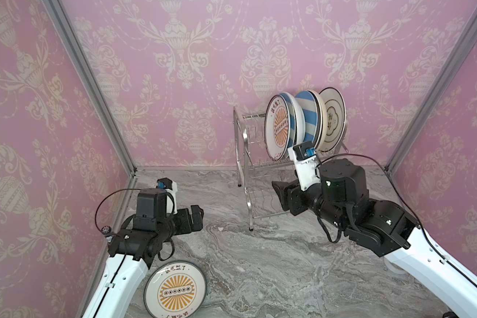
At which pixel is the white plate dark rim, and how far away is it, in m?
(336, 109), 0.838 m
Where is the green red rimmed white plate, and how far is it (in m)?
(325, 121), 0.772 m
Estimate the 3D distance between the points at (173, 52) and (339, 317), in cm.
99.2
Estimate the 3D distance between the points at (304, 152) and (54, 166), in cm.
71.9
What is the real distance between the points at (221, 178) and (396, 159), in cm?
77.9
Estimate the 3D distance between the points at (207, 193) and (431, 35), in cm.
93.8
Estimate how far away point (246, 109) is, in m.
1.040
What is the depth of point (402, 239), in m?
0.416
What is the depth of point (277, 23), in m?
0.812
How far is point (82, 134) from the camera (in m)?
0.931
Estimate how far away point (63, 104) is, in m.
0.829
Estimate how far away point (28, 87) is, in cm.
69.7
